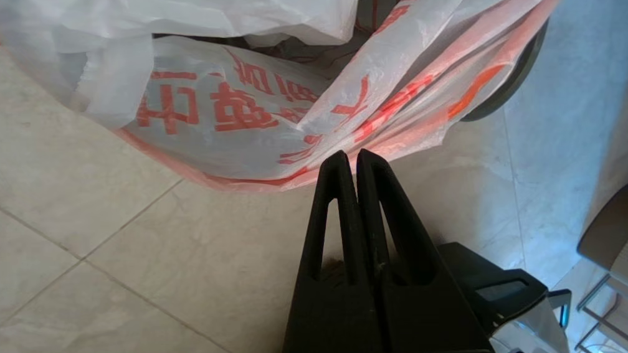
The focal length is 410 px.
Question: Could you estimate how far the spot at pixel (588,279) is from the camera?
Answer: Approximately 1.369 m.

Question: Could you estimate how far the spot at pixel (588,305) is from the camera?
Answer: Approximately 1.503 m.

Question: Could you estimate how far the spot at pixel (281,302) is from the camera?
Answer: Approximately 0.623 m.

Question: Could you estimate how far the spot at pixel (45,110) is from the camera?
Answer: Approximately 0.358 m.

